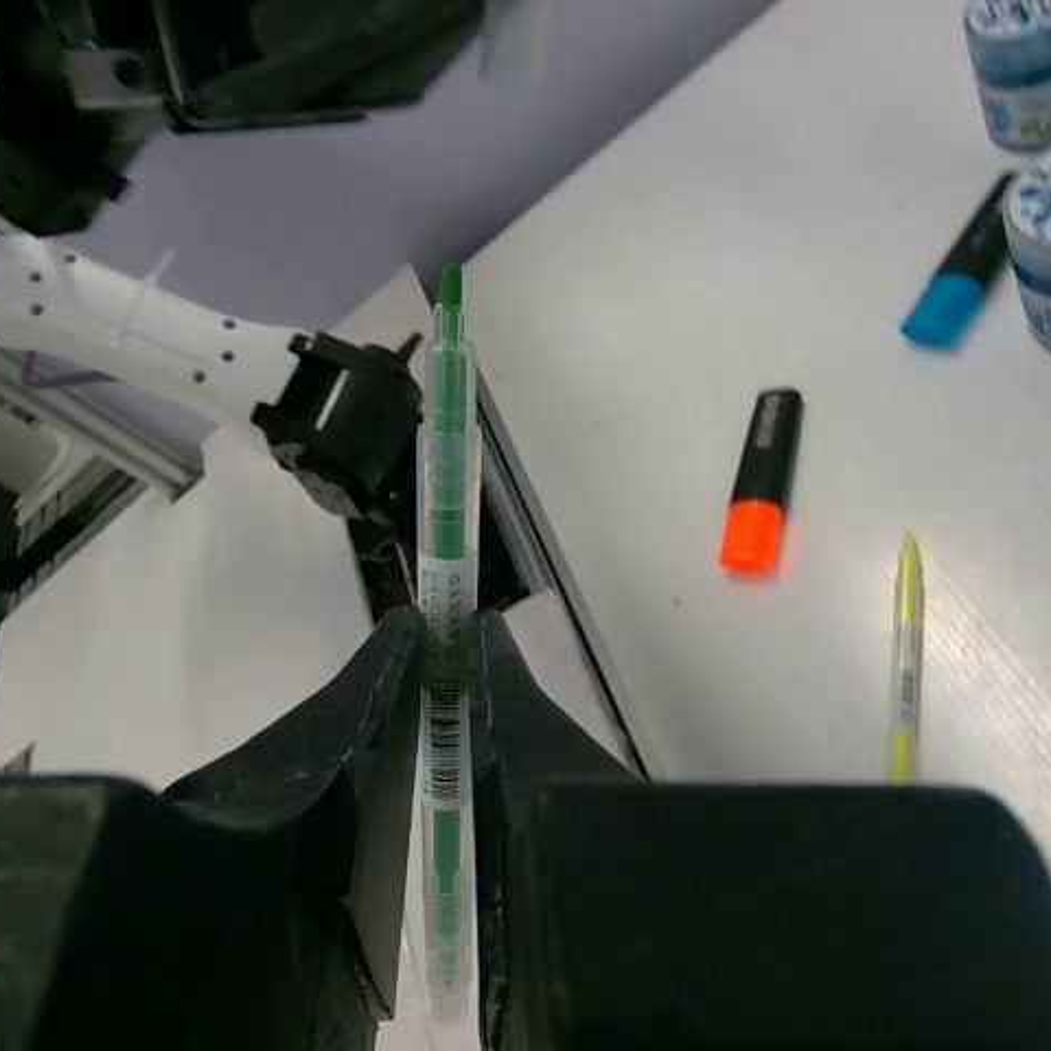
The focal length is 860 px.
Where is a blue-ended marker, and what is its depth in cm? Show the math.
Position in the image: (953, 294)
Edges: (949, 249), (994, 278)
Span in the image = √((994 − 949)² + (278 − 249)²) = 54 px
True span ≈ 2.6 cm
Depth = focal length × true span ÷ span in the image = 860 × 2.6 ÷ 54 = 41.4 cm
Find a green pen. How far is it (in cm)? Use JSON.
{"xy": [447, 454], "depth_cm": 13.2}
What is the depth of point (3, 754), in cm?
79.0
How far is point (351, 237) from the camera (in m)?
0.740
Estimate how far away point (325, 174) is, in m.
0.700
